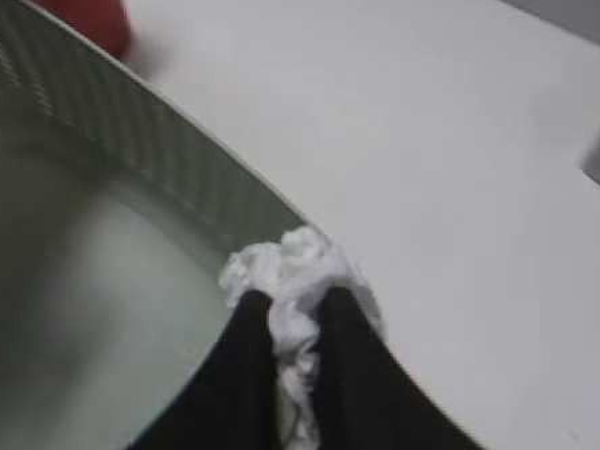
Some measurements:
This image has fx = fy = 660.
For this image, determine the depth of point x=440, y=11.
39.3 centimeters.
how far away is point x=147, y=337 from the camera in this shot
29.4 centimeters.
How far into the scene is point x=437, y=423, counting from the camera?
7.9 centimeters.
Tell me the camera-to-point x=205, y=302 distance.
30.1 centimeters.
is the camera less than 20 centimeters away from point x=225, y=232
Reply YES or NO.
NO.
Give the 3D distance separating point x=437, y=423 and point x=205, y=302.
23.0 centimeters.
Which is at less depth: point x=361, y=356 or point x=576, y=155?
Point x=361, y=356.
